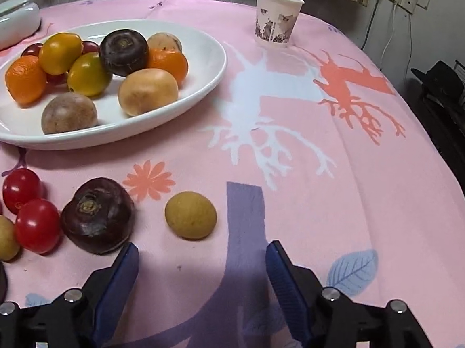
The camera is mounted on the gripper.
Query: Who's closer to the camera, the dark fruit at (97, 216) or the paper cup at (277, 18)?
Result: dark fruit
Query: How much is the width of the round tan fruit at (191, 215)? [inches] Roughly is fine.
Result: 1
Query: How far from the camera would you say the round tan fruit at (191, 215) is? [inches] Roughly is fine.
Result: 5
